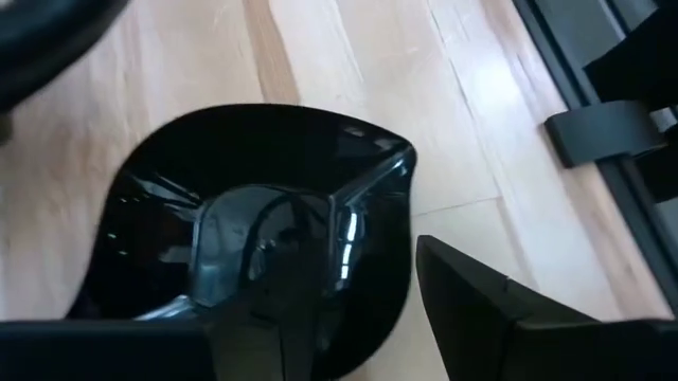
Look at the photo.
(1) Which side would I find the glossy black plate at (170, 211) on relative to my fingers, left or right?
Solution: Left
